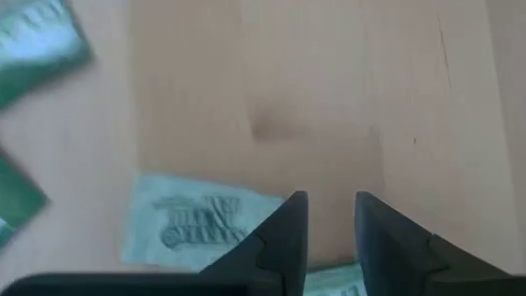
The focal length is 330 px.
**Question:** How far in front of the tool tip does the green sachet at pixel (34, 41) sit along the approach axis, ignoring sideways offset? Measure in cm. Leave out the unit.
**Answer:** 3.9

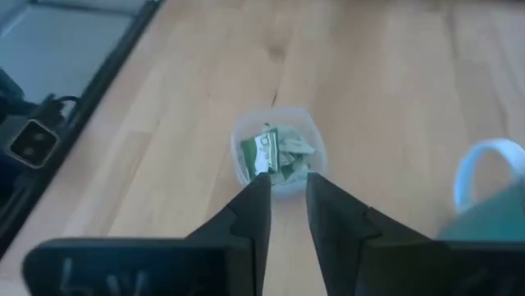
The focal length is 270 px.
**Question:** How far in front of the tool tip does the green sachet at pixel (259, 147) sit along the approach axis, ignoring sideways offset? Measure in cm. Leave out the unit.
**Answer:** 14.6

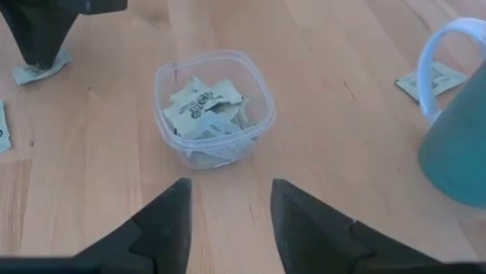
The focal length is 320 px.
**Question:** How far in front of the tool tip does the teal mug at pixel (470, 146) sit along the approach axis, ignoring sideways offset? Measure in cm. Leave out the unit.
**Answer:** 10.5

